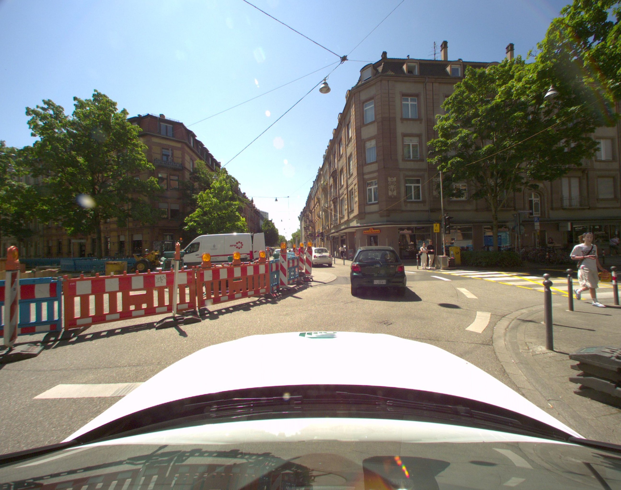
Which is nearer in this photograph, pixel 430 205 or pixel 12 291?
pixel 12 291

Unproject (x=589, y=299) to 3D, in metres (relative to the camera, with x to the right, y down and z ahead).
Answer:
(6.91, 1.40, 5.86)

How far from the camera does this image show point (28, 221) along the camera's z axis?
1340 inches

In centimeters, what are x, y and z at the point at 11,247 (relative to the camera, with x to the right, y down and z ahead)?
(-5226, 74, 3998)

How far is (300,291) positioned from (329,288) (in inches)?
41.4

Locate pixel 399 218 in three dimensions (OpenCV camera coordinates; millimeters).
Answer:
(7095, -2093, 19498)

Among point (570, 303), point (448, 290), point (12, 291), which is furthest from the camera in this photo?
point (448, 290)

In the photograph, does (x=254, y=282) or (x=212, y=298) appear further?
(x=254, y=282)

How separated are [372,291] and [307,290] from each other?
218 centimetres

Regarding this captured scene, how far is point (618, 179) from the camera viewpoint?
21390mm

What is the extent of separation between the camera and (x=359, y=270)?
6.86 meters

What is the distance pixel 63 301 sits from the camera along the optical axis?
7.39 m

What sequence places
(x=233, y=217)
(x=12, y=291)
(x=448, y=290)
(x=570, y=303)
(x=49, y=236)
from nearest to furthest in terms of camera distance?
(x=12, y=291)
(x=570, y=303)
(x=448, y=290)
(x=233, y=217)
(x=49, y=236)

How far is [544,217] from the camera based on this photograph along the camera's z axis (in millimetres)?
18122

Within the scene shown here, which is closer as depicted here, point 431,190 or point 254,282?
point 254,282

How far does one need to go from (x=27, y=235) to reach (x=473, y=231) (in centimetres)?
5553

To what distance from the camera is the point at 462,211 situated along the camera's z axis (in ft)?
65.4

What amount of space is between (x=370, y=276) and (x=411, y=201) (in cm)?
1495

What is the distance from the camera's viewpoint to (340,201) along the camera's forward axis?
30244 mm

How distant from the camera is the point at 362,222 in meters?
21.0

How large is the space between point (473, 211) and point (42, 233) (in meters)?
54.9

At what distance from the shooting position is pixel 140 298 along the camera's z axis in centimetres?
738

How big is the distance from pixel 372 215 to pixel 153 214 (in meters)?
21.5
